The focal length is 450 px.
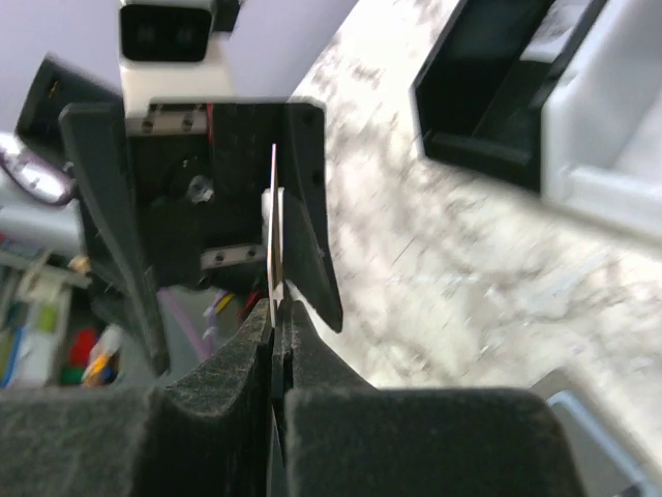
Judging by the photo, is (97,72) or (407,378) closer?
(407,378)

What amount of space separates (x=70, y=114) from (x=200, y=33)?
0.072 meters

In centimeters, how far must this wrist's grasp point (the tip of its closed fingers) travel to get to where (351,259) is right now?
31.5

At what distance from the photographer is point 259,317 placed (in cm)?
12.1

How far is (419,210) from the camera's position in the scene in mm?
416

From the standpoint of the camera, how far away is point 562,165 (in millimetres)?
273

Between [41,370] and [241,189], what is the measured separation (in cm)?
222.7

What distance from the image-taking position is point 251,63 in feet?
2.257

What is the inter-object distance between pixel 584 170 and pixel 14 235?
0.510 meters

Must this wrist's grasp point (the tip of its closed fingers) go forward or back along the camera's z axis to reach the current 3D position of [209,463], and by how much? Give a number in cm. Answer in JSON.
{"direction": "back", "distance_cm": 9.7}

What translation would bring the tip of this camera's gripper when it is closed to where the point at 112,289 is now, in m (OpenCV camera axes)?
(-0.093, 0.001, 0.068)

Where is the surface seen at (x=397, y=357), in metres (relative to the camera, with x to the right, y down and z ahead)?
(0.055, 0.091, 0.376)

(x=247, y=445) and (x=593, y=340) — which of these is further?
(x=593, y=340)

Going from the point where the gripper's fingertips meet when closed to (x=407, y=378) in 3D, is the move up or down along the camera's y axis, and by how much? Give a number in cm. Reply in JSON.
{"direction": "down", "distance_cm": 8.5}

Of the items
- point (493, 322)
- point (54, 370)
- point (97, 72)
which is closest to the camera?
point (493, 322)

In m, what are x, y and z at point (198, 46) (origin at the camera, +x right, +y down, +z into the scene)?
(-0.066, -0.099, 0.216)

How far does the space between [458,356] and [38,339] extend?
7.637 feet

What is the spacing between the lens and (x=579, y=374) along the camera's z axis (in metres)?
0.274

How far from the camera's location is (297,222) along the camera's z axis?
232 mm

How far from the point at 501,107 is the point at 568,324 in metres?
0.190

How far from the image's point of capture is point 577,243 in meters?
0.302

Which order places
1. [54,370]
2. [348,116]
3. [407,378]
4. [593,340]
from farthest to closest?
[54,370]
[348,116]
[407,378]
[593,340]

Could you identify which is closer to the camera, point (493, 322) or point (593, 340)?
point (593, 340)

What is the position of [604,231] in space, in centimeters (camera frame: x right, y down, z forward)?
(17.2, -1.1, 29.3)

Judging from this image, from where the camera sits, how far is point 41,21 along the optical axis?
57.1cm

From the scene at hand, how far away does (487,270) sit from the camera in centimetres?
34.3

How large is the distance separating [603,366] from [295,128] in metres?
0.221
